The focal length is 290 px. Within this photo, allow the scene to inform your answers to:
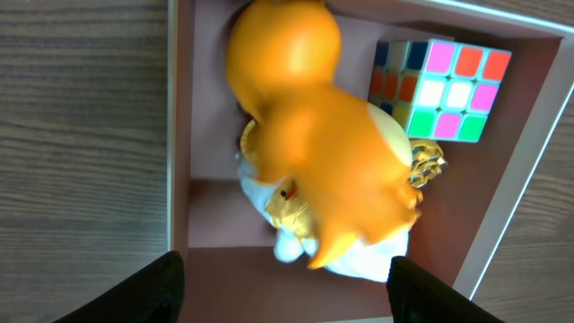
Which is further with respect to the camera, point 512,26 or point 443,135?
point 443,135

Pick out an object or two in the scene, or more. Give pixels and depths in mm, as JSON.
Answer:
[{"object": "orange toy", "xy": [313, 153], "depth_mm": 149}]

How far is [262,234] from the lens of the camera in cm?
24.7

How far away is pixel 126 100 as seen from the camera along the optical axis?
18.8 centimetres

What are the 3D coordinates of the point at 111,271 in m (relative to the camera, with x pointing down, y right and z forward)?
(0.088, -0.142, 0.232)

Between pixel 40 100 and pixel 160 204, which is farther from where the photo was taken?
pixel 160 204

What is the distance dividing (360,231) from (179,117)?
4.25 inches

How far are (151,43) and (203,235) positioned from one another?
14.6cm

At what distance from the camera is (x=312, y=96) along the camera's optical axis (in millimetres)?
148

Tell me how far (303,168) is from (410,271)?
0.266 feet

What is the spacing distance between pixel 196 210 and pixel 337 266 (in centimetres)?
11.4

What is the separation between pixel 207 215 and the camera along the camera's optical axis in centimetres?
23.1

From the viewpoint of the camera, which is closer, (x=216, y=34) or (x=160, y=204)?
(x=216, y=34)

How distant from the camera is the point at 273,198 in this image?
7.22 inches

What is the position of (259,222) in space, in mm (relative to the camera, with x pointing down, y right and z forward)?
(50, -23, 242)

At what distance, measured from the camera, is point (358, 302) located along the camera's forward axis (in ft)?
0.681

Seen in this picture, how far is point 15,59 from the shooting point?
0.168 meters

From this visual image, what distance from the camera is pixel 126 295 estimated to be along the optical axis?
0.211 feet
